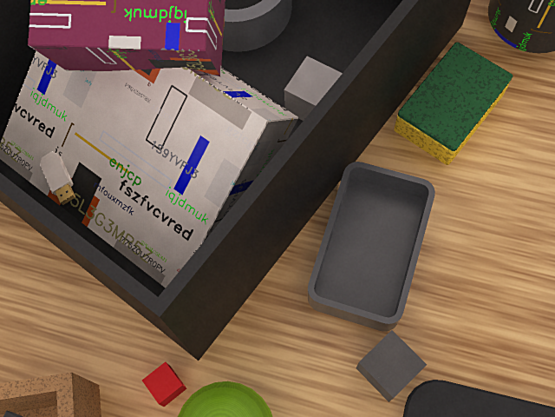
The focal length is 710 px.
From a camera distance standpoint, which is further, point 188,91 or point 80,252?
point 188,91

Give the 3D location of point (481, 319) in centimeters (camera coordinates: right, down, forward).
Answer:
(16.7, 9.0, 59.0)

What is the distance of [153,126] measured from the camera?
53.5 cm

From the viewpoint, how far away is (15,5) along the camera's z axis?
1.942 feet

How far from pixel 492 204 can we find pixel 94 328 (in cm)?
35.8

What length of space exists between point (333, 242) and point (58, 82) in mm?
263

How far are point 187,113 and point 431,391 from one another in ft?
0.935

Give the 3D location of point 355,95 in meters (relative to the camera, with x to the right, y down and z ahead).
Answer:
(0.056, -0.080, 0.508)

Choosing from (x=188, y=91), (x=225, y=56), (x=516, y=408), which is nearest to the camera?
(x=188, y=91)

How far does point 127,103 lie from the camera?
54.0 centimetres

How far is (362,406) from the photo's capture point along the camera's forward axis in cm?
56.8

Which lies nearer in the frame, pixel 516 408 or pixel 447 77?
pixel 516 408

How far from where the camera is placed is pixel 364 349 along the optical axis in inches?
22.99

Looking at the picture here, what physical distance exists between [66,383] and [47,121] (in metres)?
0.211

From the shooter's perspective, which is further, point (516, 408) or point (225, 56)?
point (225, 56)

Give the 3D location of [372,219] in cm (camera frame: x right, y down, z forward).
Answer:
(8.2, 0.9, 62.0)

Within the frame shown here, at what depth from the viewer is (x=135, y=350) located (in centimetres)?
58.9

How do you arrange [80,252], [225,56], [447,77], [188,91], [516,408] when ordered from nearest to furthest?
[80,252] → [188,91] → [516,408] → [447,77] → [225,56]

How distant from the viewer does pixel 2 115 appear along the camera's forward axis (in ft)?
2.167

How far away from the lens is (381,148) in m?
0.647

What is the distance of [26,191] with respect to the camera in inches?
25.24

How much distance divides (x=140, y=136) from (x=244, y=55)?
186mm

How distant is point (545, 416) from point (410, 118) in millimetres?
260
